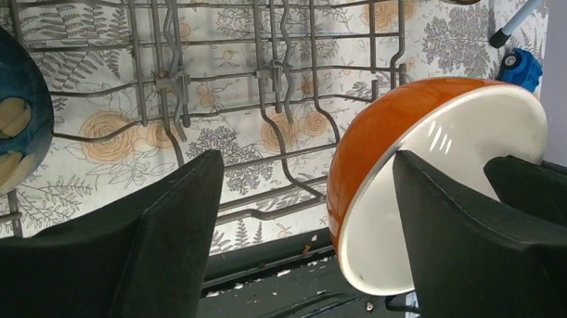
Operator: For the orange bowl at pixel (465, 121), what's the left/right correction for the gripper, in cm? Number only. Positive means right.
Robot: 7.9
Operator: Is the flower at pixel (14, 110) right of the gripper or left of it?
Robot: left
Operator: The flower at pixel (14, 110) — depth, in cm? Number only.
Robot: 19.1
Operator: Give the along-axis distance from the fingertip plane to the orange bowl. Measure in cm. Number only.
Robot: 4.3
